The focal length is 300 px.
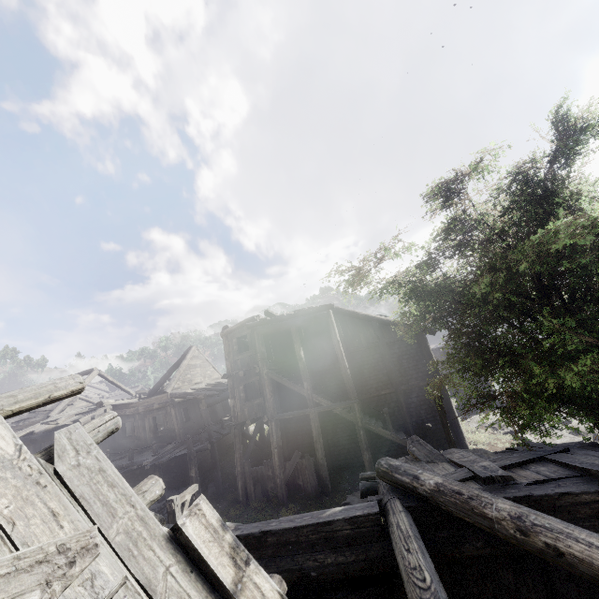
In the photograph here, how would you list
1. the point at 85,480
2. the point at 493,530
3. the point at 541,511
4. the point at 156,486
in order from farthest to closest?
the point at 541,511 → the point at 493,530 → the point at 156,486 → the point at 85,480

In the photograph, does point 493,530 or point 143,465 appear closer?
point 493,530

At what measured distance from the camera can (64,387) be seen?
10.2 ft

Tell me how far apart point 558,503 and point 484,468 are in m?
1.10

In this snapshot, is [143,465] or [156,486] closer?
[156,486]

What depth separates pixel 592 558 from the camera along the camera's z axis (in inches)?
114

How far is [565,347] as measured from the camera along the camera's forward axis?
6023 mm

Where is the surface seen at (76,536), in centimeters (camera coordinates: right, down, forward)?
(-160, 170, 214)

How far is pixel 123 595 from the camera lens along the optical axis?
6.87 feet

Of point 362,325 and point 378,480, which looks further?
point 362,325

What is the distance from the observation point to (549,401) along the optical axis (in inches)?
251

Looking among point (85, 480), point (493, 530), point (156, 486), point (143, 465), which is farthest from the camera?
point (143, 465)

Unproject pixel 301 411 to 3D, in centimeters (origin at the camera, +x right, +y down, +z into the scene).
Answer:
(13, 619, 1656)

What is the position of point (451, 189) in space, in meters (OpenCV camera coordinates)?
(4.64, -3.35, 9.13)

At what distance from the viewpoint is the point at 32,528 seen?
6.75 feet

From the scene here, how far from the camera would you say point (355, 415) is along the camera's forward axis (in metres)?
16.0

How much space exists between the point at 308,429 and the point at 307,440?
2.12 feet

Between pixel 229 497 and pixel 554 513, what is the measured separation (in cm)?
1677

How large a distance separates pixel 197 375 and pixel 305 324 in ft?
36.6

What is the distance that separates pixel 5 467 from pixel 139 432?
2043 cm

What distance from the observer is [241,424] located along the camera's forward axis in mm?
17594

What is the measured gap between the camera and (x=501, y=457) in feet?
19.8

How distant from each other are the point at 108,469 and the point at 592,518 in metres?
6.47
